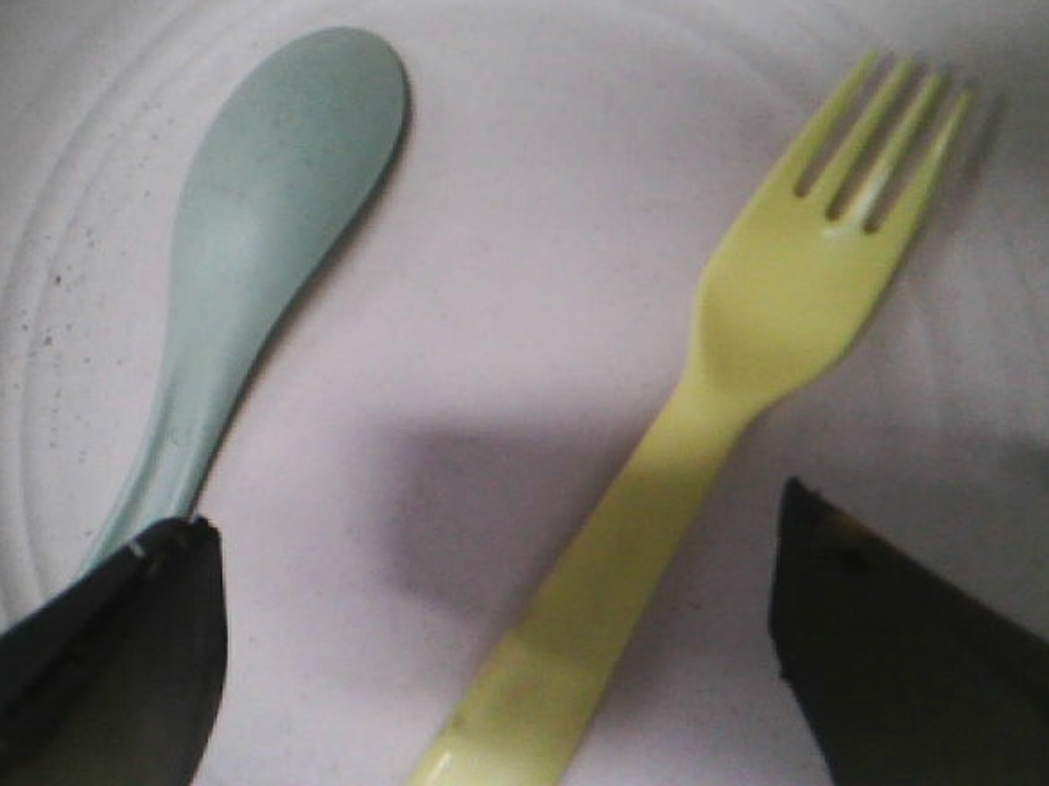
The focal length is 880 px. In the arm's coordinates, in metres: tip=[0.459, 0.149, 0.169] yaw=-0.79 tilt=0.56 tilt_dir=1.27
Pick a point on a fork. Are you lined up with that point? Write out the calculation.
Fork: at (793, 282)
Going straight down, the gripper lands at: (558, 545)
Offset right in the picture ~ 0.041 m
Offset up in the picture ~ 0.043 m
Picture right, in the arm's axes = (cos(yaw), sin(yaw)) = (cos(-0.79), sin(-0.79)) = (0.704, -0.710)
Picture up, in the arm's axes = (-sin(yaw), cos(yaw)) = (0.710, 0.704)
Move = offset right * picture right + offset up * picture up = 0.041 * (0.704, -0.710) + 0.043 * (0.710, 0.704) = (0.059, 0.001) m
Goal = tip + move = (0.459, 0.149) + (0.059, 0.001) = (0.518, 0.150) m
Distance to move = sqrt(0.059**2 + 0.001**2) = 0.059 m
Lined up (within 0.02 m)? 0.059 >= 0.02, so no
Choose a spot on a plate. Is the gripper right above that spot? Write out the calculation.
Plate: at (614, 78)
Going straight down, the gripper lands at: (558, 545)
Offset right in the picture ~ 0.013 m
Offset up in the picture ~ 0.084 m
Picture right, in the arm's axes = (cos(yaw), sin(yaw)) = (cos(-0.79), sin(-0.79)) = (0.704, -0.710)
Picture up, in the arm's axes = (-sin(yaw), cos(yaw)) = (0.710, 0.704)
Move = offset right * picture right + offset up * picture up = 0.013 * (0.704, -0.710) + 0.084 * (0.710, 0.704) = (0.069, 0.050) m
Goal = tip + move = (0.459, 0.149) + (0.069, 0.050) = (0.528, 0.199) m
Distance to move = sqrt(0.069**2 + 0.050**2) = 0.085 m
Lined up (within 0.02 m)? 0.085 >= 0.02, so no
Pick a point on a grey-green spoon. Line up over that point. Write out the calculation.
Grey-green spoon: at (294, 153)
Going straight down, the gripper lands at: (558, 545)
Offset right in the picture ~ -0.044 m
Offset up in the picture ~ 0.072 m
Picture right, in the arm's axes = (cos(yaw), sin(yaw)) = (cos(-0.79), sin(-0.79)) = (0.704, -0.710)
Picture up, in the arm's axes = (-sin(yaw), cos(yaw)) = (0.710, 0.704)
Move = offset right * picture right + offset up * picture up = -0.044 * (0.704, -0.710) + 0.072 * (0.710, 0.704) = (0.020, 0.082) m
Goal = tip + move = (0.459, 0.149) + (0.020, 0.082) = (0.479, 0.231) m
Distance to move = sqrt(0.020**2 + 0.082**2) = 0.084 m
Lined up before the move (within 0.02 m)? 0.084 >= 0.02, so no
